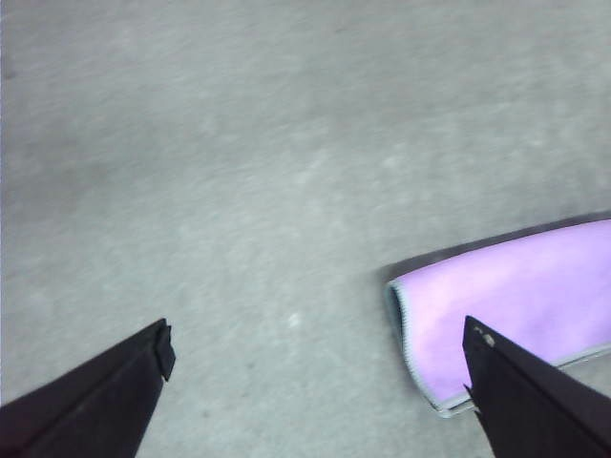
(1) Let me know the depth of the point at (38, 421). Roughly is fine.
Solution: Around 0.07 meters.
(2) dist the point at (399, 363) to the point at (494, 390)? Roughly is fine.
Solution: Around 0.25 meters.
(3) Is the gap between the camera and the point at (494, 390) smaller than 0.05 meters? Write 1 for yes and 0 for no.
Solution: 0
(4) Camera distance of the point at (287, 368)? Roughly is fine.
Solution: Around 0.32 meters.
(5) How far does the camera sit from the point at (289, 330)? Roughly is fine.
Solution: Around 0.32 meters.
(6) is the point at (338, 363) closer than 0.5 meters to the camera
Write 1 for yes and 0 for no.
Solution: 1
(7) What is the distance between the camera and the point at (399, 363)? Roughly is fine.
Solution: Around 0.34 meters.
